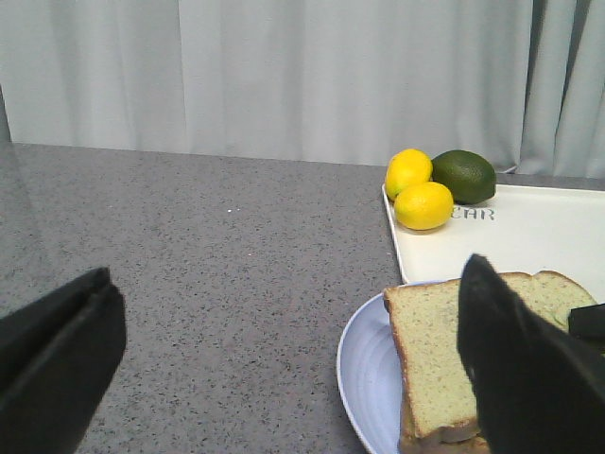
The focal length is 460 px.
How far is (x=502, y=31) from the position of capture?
2.117 ft

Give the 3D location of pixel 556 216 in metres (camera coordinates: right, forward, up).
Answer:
(0.332, 0.613, -0.013)

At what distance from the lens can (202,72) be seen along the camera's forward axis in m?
0.691

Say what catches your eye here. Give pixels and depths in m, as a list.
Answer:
- plate [363,368]: 0.361 m
- lime [462,176]: 0.600 m

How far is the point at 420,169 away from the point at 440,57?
0.188 meters

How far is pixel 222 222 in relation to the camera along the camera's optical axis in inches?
22.45

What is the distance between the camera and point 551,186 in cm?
70.4

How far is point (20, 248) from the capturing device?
504 mm

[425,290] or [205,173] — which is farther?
[205,173]

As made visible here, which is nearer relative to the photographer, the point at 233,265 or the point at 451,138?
the point at 233,265

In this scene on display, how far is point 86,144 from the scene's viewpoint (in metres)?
0.758

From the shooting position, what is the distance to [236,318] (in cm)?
41.9

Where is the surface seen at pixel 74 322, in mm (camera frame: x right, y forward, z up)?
(-38, 78, -19)

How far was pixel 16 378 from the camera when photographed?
6.6 centimetres

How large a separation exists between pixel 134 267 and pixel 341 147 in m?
0.384

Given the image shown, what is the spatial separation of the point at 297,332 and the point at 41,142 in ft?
1.947

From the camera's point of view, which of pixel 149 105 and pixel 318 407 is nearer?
pixel 318 407

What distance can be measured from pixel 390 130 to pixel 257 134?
0.688ft
